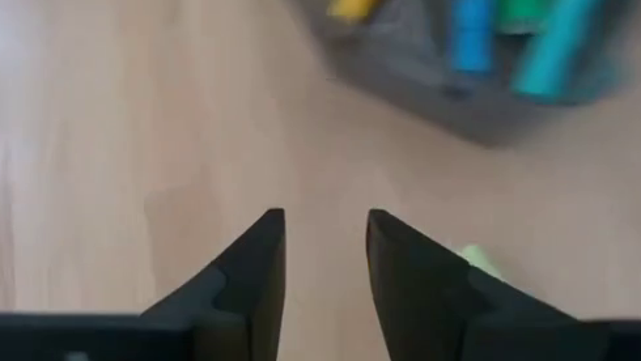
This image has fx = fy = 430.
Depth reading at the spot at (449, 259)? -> 8.0 cm
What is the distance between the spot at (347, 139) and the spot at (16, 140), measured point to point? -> 22.3 cm
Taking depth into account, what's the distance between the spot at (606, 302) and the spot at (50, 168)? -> 31.6 cm
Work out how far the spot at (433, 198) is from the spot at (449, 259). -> 15.2 cm
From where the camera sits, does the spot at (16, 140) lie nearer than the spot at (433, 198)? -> nope
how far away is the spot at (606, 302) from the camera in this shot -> 20.7 cm
